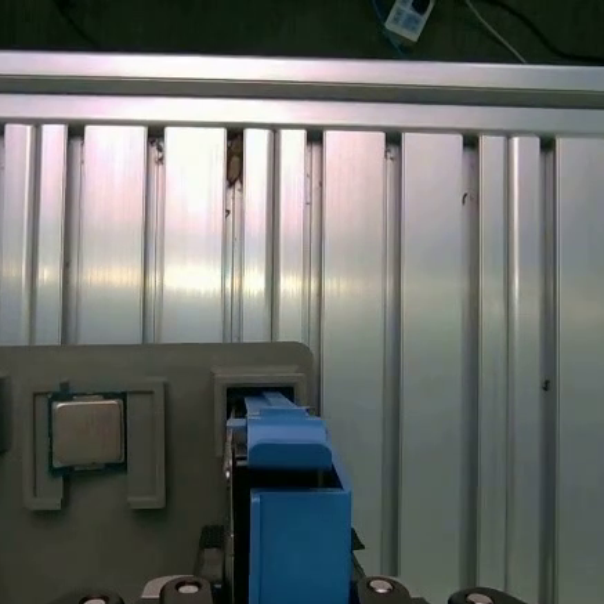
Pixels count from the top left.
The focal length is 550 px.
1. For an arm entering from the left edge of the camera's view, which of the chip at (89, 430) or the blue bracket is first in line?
The chip.
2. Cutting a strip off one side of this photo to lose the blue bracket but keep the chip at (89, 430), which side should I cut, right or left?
Right.
